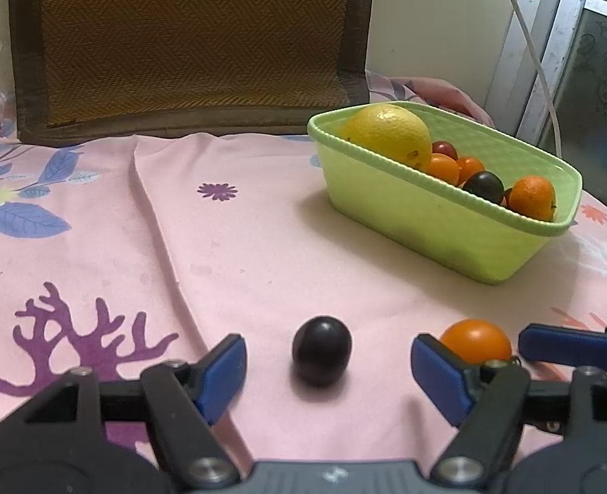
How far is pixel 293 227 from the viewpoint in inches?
9.71

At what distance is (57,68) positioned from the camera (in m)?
0.331

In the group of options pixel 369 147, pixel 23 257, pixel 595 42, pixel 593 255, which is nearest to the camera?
pixel 23 257

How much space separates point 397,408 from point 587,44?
604 millimetres

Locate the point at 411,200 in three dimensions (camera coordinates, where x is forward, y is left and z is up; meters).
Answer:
(0.220, -0.057, 0.025)

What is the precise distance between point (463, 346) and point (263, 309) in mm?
87

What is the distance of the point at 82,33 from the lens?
0.321 m

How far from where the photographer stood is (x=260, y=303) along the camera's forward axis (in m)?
0.190

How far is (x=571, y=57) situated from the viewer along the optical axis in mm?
495

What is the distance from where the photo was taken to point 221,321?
0.576 ft

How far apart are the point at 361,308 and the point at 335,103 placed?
30.2 cm

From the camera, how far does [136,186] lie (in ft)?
0.807

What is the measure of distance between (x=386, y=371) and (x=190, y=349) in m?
0.080

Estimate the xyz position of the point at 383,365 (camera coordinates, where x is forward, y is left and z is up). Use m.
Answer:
(0.169, -0.033, -0.049)

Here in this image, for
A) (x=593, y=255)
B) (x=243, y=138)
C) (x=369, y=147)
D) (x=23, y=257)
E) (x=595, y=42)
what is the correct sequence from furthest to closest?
(x=595, y=42) → (x=243, y=138) → (x=593, y=255) → (x=369, y=147) → (x=23, y=257)

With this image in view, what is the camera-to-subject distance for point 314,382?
154 millimetres

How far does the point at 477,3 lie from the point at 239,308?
1.797ft

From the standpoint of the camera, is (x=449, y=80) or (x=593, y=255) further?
(x=449, y=80)

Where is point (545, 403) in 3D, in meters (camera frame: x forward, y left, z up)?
(0.082, -0.055, -0.036)

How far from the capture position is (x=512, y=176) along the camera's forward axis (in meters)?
0.319

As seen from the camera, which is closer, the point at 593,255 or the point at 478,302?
the point at 478,302

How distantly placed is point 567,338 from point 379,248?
0.384 ft

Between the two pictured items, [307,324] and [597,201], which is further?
[597,201]
